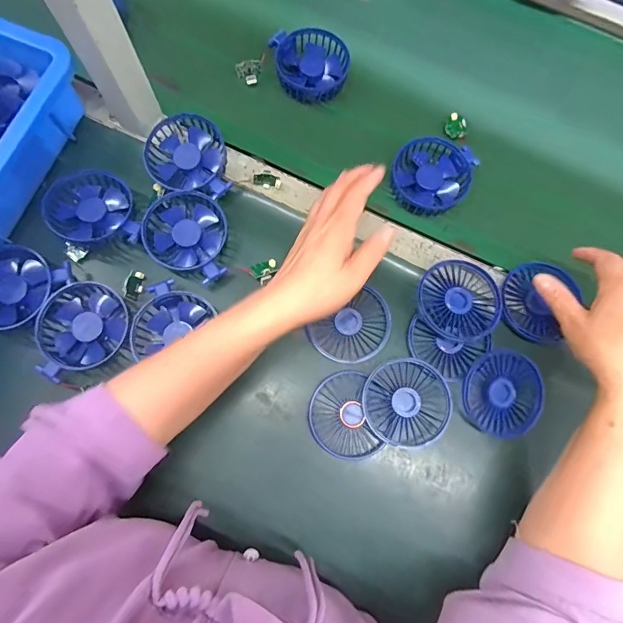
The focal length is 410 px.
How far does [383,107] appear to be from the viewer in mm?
661

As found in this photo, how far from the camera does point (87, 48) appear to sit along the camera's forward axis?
1.214 ft

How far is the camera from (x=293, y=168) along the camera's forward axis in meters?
0.654

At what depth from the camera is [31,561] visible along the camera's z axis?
0.215 metres

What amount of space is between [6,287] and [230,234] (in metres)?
0.236

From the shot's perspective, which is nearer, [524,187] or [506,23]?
[506,23]

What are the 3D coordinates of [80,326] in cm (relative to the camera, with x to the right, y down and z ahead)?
(-23.4, 1.6, 41.7)

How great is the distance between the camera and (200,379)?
328 millimetres

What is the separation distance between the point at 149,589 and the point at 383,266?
355 mm

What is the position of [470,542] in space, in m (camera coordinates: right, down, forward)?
(0.155, 0.225, 0.403)

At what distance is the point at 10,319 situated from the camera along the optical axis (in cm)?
42.1

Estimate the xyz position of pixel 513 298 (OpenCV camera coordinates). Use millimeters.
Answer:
(219, -14, 450)

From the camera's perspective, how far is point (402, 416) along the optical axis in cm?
41.9

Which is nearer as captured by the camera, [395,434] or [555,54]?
[395,434]

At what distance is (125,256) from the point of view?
47.5 centimetres

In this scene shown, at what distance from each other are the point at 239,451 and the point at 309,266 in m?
0.211

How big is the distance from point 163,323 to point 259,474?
7.20 inches

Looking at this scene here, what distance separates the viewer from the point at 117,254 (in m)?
0.471

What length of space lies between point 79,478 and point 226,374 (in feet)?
0.407

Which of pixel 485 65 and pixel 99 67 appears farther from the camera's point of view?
pixel 485 65

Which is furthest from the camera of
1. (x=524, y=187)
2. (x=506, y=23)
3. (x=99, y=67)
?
(x=524, y=187)

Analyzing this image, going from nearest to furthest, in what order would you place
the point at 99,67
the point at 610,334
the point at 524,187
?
the point at 610,334 < the point at 99,67 < the point at 524,187

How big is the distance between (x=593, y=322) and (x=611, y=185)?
0.425 metres
